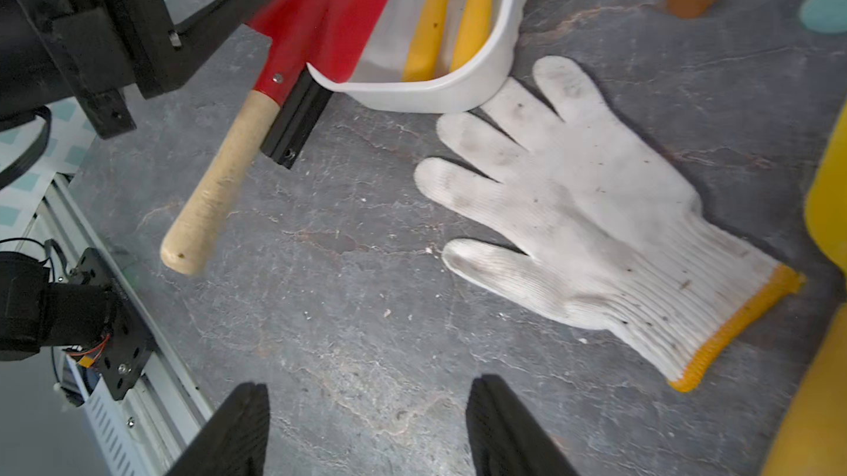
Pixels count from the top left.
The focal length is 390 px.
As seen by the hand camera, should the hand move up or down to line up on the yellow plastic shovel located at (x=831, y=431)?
down
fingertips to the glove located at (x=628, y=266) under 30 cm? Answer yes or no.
Yes.
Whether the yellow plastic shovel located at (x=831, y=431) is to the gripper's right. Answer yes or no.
Yes.
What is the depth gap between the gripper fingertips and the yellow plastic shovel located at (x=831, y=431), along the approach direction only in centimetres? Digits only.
4.5
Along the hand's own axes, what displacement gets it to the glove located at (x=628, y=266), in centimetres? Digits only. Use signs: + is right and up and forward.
14.8, -5.0, 12.2
